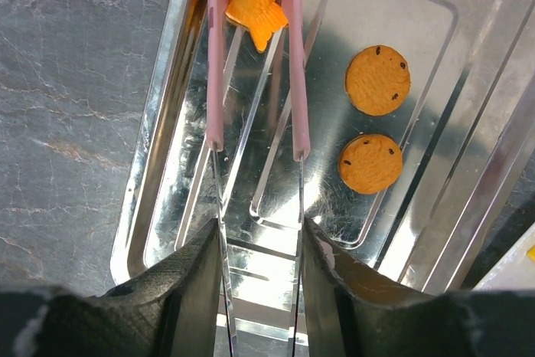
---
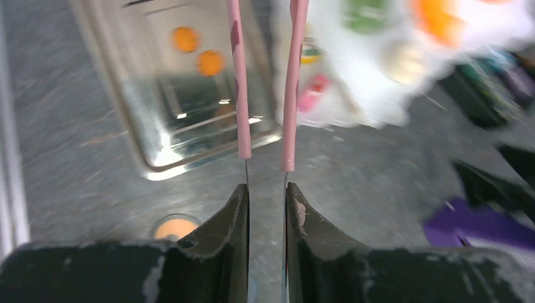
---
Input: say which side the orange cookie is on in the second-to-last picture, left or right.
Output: Right
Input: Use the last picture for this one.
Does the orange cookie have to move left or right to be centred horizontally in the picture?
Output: Right
